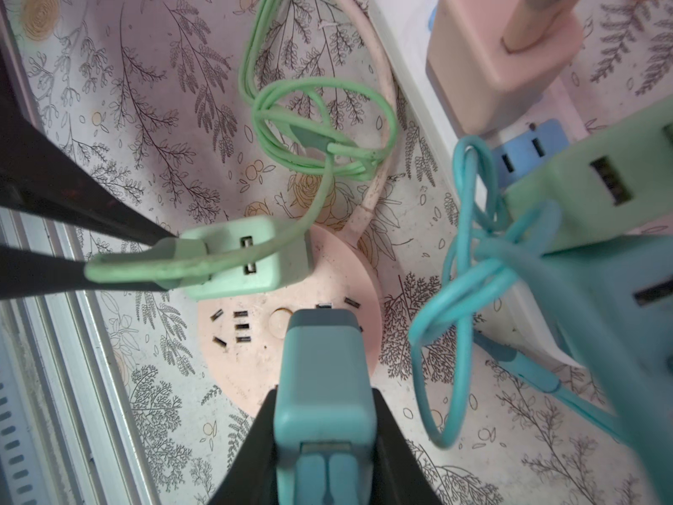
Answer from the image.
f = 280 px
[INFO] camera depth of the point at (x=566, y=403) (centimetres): 14.1
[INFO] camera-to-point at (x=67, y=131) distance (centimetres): 20.2
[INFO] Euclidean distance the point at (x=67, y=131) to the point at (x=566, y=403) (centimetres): 35.3
